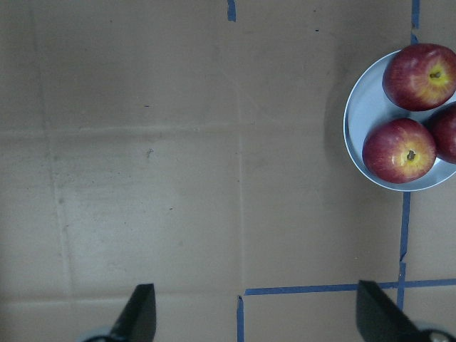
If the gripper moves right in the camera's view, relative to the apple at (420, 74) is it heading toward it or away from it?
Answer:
toward it
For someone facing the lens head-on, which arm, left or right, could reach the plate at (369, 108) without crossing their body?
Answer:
left
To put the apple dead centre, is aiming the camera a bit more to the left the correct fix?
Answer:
no
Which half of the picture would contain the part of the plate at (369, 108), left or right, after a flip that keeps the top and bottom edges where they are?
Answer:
left
